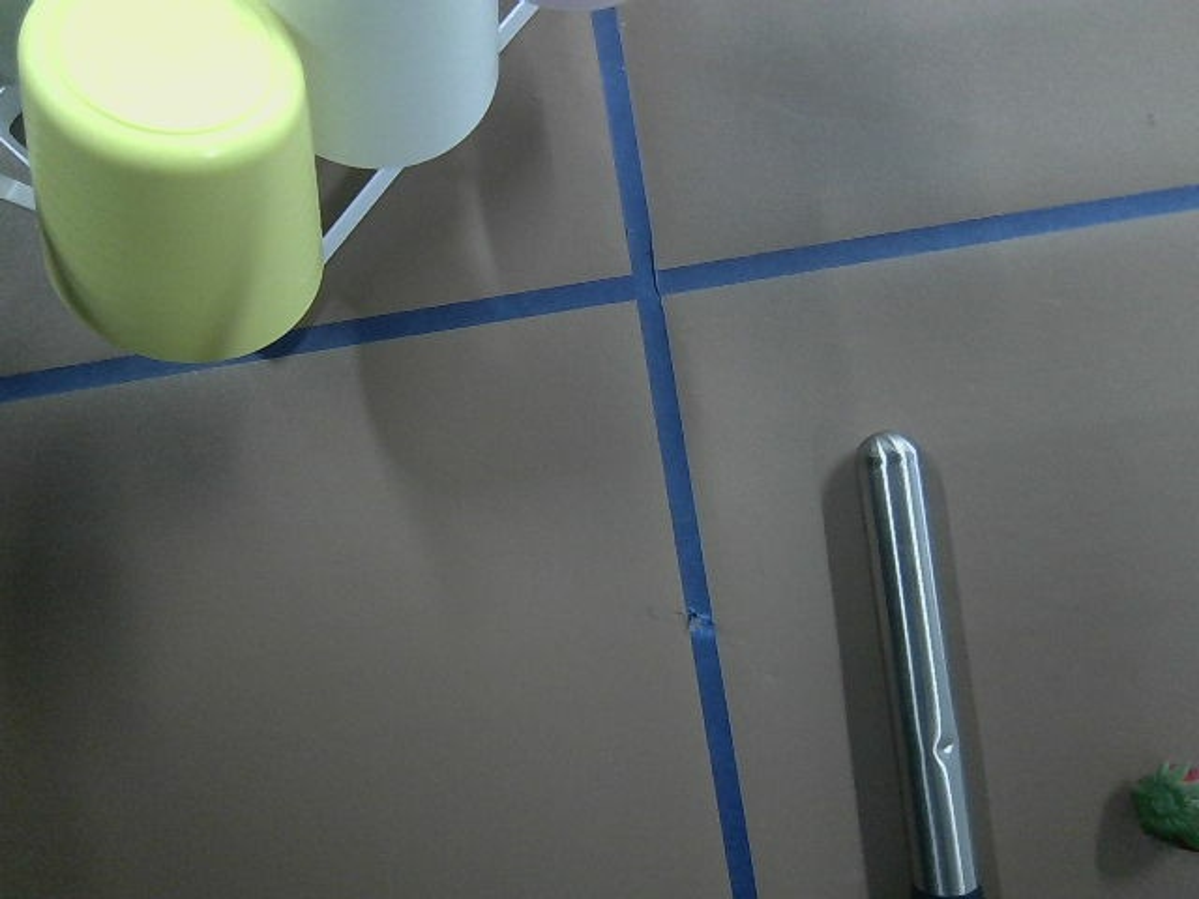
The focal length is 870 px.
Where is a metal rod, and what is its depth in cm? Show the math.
Pixel: (939, 834)
Edges: (889, 670), (946, 662)
Size in the image = √((946 - 889)² + (670 - 662)²) = 58 px
Real size ≈ 2.1 cm
Depth = focal length × real size / size in the image = 870 × 2.1 / 58 = 31.5 cm
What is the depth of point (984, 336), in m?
0.34
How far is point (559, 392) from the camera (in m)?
0.34
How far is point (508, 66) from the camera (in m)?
0.34
